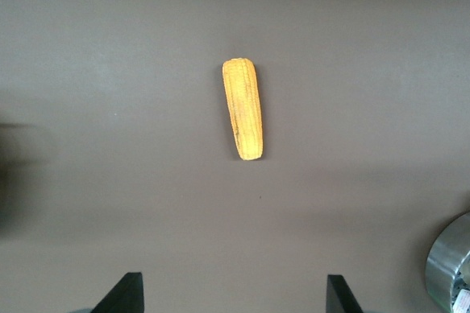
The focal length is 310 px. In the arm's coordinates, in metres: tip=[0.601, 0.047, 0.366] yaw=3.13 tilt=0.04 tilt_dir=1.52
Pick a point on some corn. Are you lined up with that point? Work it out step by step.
Corn: at (239, 75)
Where the gripper would land: (250, 170)
Gap right in the picture ≈ -0.014 m
Gap up in the picture ≈ 0.149 m
Picture right, in the arm's axes = (cos(yaw), sin(yaw)) = (cos(3.13), sin(3.13)) = (-1.000, 0.012)
Picture up, in the arm's axes = (-sin(yaw), cos(yaw)) = (-0.012, -1.000)
Move = gap right · picture right + gap up · picture up = -0.014 · (-1.000, 0.012) + 0.149 · (-0.012, -1.000) = (0.012, -0.149) m
Goal = tip + move = (0.601, 0.047) + (0.012, -0.149) = (0.613, -0.102) m
Distance to move = √(0.012² + (-0.149)²) = 0.149 m
Lined up (within 0.02 m)? 0.149 ≥ 0.02, so no
